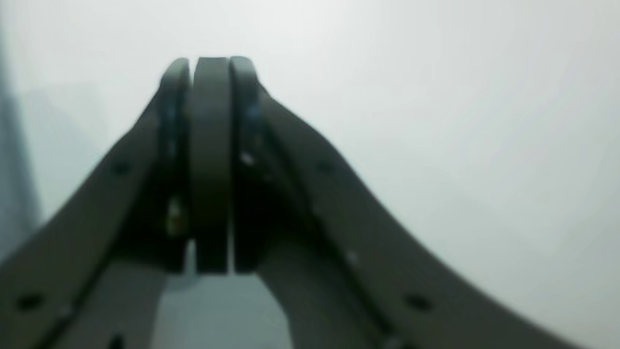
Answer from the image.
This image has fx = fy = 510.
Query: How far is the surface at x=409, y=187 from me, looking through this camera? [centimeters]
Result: about 18.6 cm
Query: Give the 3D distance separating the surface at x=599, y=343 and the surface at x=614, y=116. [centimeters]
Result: about 8.5 cm
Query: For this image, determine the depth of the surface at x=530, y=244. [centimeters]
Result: about 19.5 cm
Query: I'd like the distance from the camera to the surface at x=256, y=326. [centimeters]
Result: about 19.4 cm
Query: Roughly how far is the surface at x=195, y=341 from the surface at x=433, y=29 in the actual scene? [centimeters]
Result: about 14.2 cm
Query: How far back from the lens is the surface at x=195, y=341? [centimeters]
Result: about 19.5 cm
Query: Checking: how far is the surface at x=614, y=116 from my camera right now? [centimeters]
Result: about 18.6 cm
